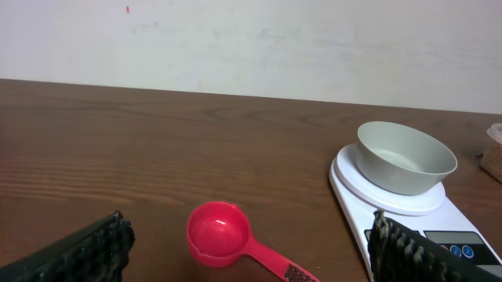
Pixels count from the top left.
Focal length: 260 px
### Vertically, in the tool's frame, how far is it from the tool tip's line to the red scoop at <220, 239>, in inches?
Just 5.6 inches down.

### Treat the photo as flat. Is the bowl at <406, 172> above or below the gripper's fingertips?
In the photo, the bowl at <406, 172> is above the gripper's fingertips.

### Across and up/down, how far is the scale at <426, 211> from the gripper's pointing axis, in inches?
Move the gripper 8.2 inches to the right and 5.4 inches down.

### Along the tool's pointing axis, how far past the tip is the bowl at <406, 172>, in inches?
6.6 inches or so.

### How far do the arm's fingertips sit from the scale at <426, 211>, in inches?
Estimated at 11.7 inches.

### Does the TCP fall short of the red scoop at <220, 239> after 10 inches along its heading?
No.

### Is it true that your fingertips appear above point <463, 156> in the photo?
No.

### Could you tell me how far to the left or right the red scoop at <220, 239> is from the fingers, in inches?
1.3 inches to the left or so.

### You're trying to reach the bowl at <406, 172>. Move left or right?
It's right for the bowl at <406, 172>.

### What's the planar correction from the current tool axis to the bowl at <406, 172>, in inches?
To center the bowl at <406, 172> on the tool axis, the gripper moves 6.7 inches to the right and 3.3 inches down.

